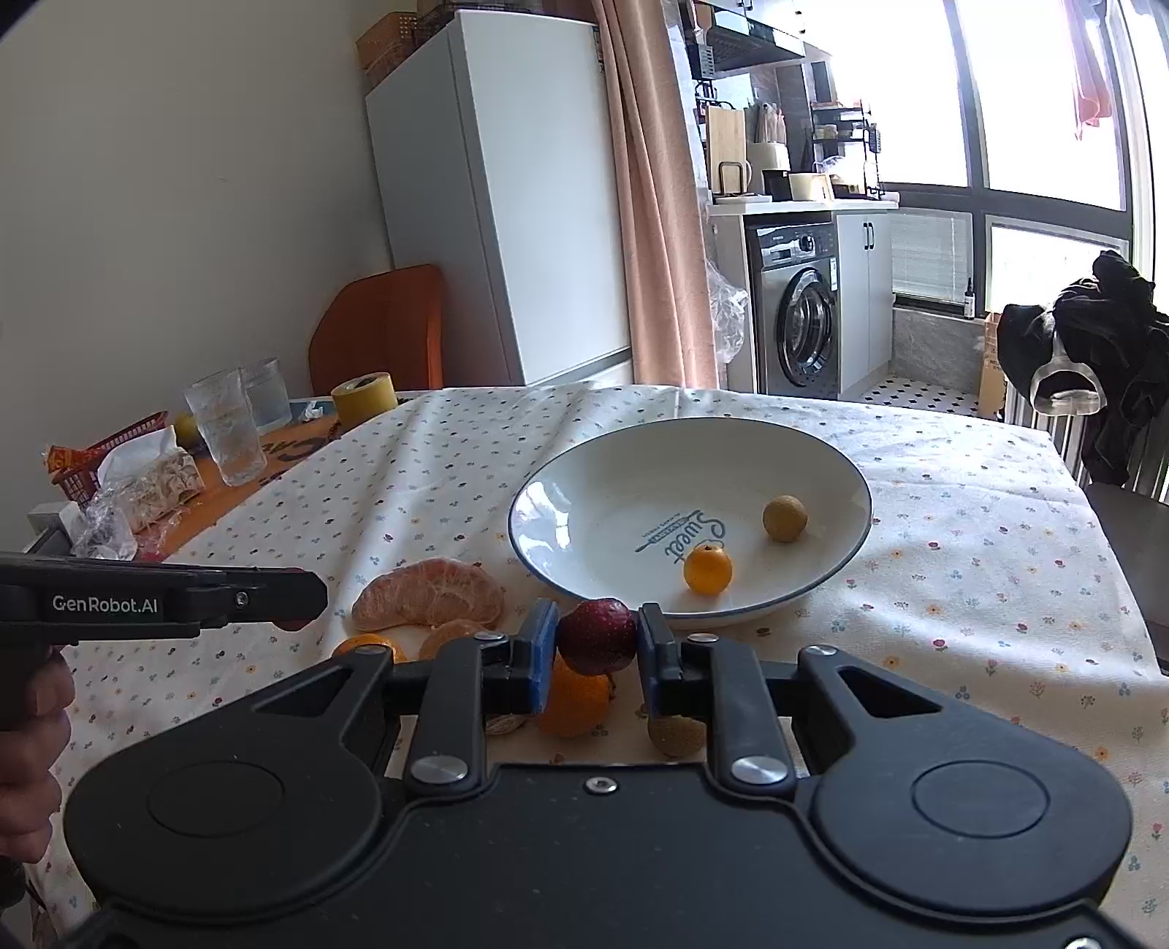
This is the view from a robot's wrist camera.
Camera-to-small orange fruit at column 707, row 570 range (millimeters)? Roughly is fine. ~268 mm
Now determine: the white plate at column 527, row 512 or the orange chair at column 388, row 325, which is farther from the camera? the orange chair
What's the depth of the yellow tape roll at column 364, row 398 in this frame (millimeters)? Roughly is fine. ~611 mm
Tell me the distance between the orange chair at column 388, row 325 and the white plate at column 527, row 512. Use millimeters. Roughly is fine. ~1082 mm
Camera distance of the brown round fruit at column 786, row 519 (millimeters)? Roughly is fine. ~297 mm
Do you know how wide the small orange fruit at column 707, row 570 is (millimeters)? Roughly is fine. ~26 mm
